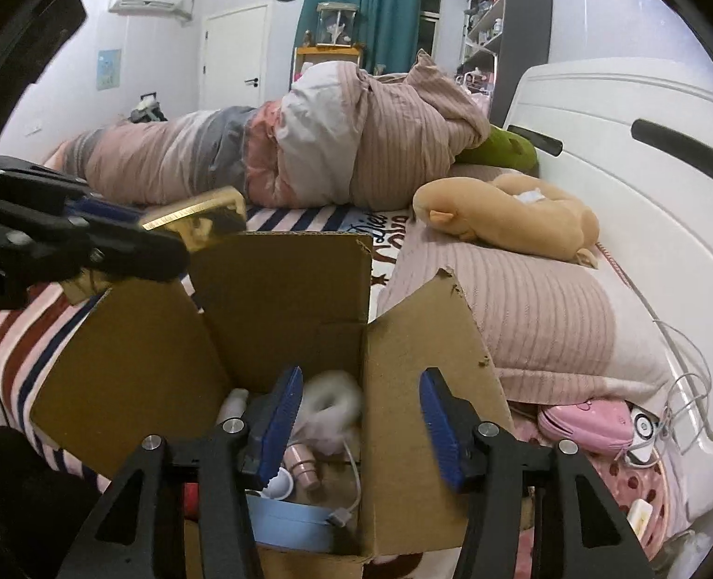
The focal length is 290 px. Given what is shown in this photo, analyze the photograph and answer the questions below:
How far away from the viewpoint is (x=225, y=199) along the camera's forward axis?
104mm

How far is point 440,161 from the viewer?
52.7cm

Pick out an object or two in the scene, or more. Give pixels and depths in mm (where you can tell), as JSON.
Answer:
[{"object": "tan plush toy", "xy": [507, 216], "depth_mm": 362}, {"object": "bed", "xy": [606, 150]}, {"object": "green plush", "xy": [502, 149], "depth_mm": 630}, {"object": "pink pouch", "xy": [585, 421], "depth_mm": 198}, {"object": "open cardboard box", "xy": [284, 290], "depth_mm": 187}, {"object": "ribbed pink pillow", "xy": [521, 317], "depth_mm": 254}]

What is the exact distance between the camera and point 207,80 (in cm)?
237.7

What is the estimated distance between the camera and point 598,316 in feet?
0.769

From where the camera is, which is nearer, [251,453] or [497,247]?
[251,453]

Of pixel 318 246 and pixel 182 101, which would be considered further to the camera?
pixel 182 101

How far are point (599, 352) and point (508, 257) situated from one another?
0.172 meters

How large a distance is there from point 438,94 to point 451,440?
0.679 m

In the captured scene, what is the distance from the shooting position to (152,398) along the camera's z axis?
0.467 feet

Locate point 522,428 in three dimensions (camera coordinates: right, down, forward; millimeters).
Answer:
(178, 147, 241)

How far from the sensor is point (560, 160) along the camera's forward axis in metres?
0.618

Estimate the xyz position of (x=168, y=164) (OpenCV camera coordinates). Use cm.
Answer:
(-45.7, -30.9, 53.8)

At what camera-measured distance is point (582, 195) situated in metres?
0.516

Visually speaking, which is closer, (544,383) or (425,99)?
(544,383)

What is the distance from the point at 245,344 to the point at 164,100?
3.366 meters

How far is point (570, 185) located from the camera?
0.568m

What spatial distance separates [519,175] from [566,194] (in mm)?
114
